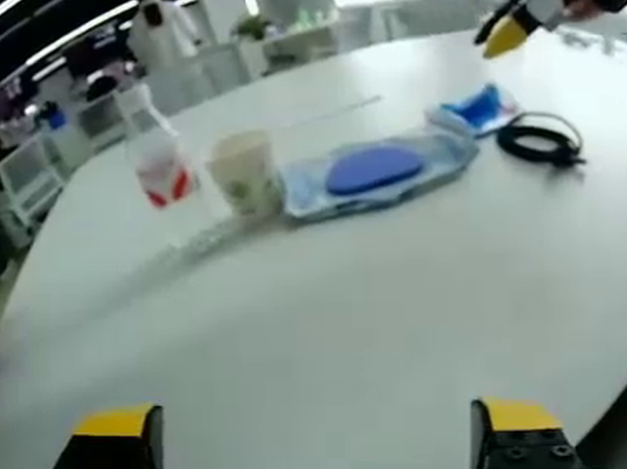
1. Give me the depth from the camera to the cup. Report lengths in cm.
32.2
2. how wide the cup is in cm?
6.2
